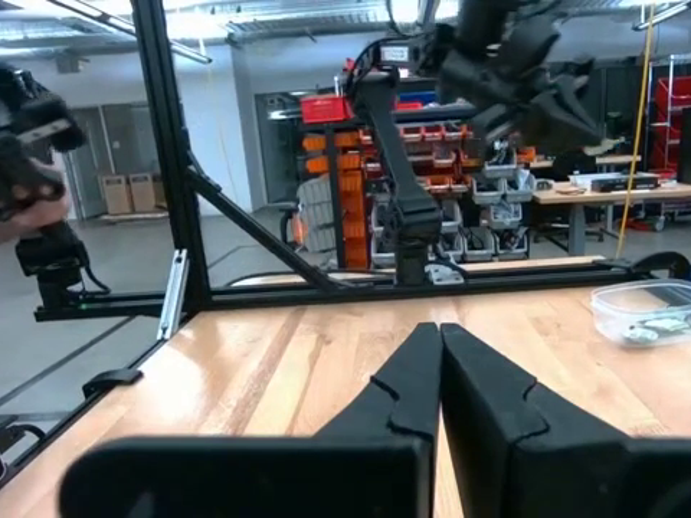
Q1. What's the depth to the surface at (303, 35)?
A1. 4.94 m.

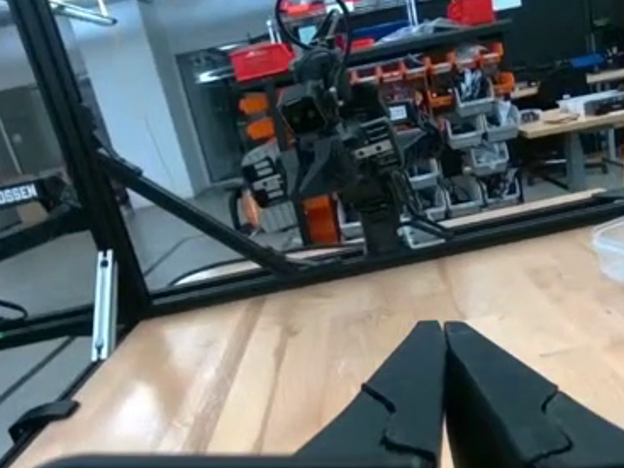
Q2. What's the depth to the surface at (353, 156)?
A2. 0.60 m.

